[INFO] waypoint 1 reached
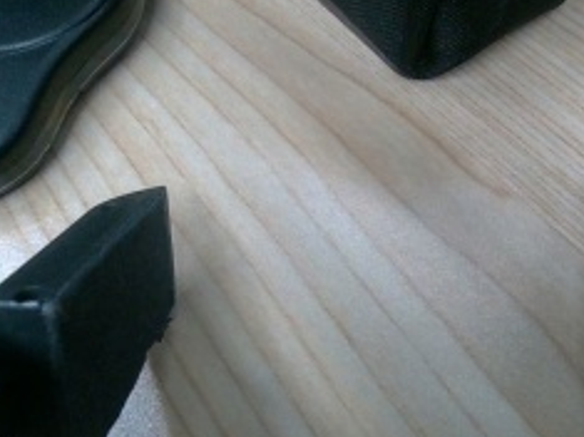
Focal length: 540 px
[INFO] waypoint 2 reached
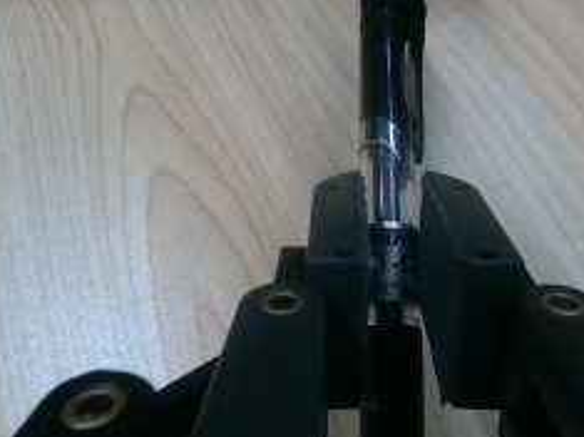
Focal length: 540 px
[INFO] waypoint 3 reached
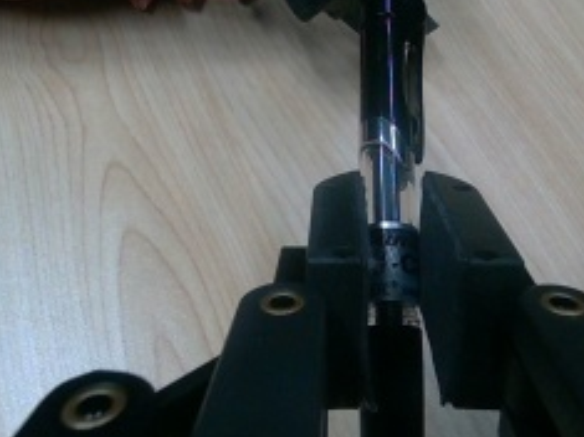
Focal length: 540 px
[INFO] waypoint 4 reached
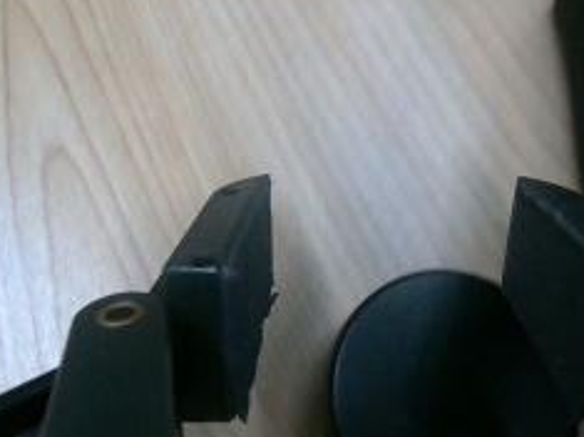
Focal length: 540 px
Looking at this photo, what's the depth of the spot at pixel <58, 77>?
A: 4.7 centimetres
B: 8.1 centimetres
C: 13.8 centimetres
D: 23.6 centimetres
C
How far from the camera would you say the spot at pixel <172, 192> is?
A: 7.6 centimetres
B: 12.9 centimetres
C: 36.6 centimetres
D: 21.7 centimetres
B
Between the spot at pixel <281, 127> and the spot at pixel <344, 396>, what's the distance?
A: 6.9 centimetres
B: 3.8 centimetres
A
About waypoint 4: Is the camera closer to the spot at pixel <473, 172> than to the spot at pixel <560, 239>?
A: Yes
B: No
B
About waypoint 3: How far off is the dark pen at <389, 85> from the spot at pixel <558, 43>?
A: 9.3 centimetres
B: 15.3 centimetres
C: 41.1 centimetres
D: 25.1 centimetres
B
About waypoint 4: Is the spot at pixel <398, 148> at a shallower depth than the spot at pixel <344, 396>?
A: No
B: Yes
A
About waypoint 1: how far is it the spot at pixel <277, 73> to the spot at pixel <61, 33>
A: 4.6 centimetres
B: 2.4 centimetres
A
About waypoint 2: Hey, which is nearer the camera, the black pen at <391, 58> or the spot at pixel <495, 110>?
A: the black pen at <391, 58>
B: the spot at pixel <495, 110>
A
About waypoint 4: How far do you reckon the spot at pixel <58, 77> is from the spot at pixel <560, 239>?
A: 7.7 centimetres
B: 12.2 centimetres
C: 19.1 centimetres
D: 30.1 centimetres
B
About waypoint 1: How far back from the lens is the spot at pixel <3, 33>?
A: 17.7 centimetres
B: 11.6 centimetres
B
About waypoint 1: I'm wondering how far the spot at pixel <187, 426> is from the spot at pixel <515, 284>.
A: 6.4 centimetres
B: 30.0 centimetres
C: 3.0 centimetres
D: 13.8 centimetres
A
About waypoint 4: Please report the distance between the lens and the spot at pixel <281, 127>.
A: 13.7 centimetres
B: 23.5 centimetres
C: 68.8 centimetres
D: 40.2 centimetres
A
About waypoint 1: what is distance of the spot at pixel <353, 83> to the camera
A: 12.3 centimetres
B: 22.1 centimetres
A
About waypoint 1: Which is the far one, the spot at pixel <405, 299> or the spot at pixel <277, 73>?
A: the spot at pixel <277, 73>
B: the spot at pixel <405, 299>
A
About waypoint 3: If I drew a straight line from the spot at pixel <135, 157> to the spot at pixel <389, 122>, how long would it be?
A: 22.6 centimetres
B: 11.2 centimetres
B
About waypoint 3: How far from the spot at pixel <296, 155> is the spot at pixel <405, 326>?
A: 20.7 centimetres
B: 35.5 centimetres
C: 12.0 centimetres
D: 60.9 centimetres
C
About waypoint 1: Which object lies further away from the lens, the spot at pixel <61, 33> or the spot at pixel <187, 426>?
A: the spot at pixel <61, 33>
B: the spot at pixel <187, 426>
A
